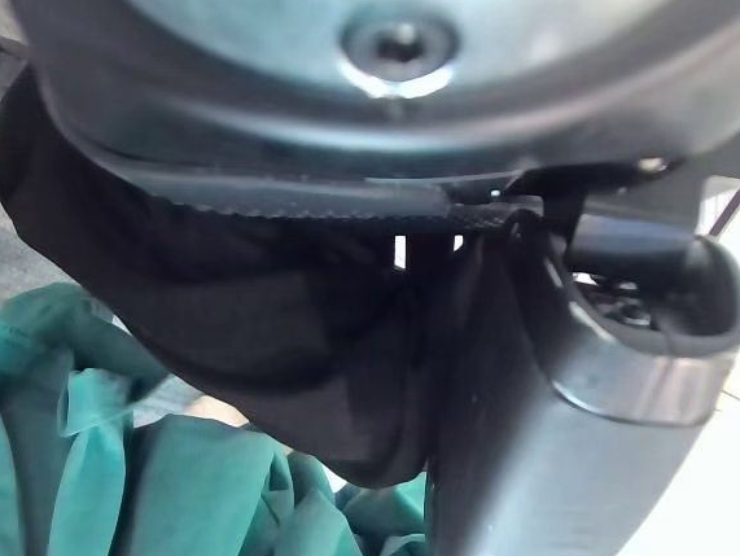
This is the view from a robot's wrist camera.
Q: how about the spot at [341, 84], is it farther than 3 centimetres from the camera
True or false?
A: true
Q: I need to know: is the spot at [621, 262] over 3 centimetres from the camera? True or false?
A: true
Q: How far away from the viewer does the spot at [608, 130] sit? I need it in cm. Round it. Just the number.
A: 4
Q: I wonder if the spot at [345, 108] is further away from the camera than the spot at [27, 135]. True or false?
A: false
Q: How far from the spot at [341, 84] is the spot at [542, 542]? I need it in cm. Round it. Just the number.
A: 7
